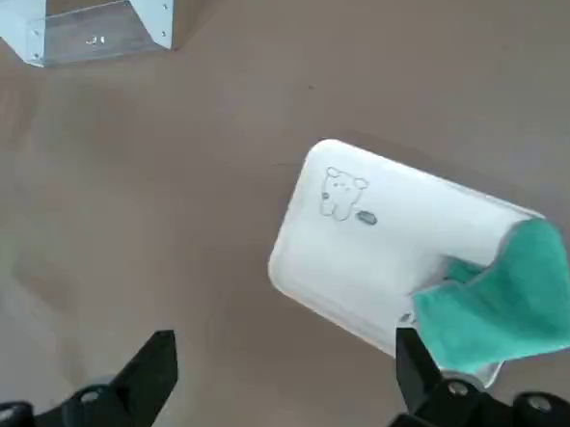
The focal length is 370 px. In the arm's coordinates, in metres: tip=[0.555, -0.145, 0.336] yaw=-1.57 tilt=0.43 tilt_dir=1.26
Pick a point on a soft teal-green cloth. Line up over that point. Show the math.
Soft teal-green cloth: pixel (513, 308)
Going straight down, the gripper lands at: (412, 246)
Error right in the image ~ 0.106 m
Error up in the image ~ -0.057 m
Image right, in the arm's axes = (cos(yaw), sin(yaw)) = (cos(-1.57), sin(-1.57)) = (0.001, -1.000)
Image up, in the arm's axes = (-sin(yaw), cos(yaw)) = (1.000, 0.001)
Move = error right * image right + error up * image up = 0.106 * (0.001, -1.000) + (-0.057) * (1.000, 0.001) = (-0.057, -0.106) m
New position = tip + move = (0.555, -0.145) + (-0.057, -0.106) = (0.498, -0.251) m
Distance to move = sqrt((-0.057)**2 + (-0.106)**2) = 0.120 m
Lined up already (within 0.02 m)? 0.120 >= 0.02, so no
